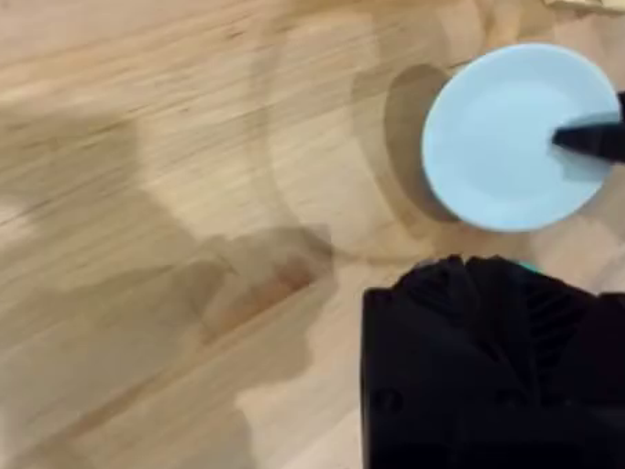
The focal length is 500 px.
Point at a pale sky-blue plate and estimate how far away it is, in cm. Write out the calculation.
Pixel: (511, 182)
Edge pixels: (500, 230), (538, 45)
Span in pixels = √((538 - 500)² + (230 - 45)²) = 189 px
True span ≈ 10.7 cm
Distance = focal length · true span / span in pixels = 500 · 10.7 / 189 = 28.3 cm
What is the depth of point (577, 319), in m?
0.157
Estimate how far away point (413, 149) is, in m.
0.347
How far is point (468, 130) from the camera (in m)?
0.290
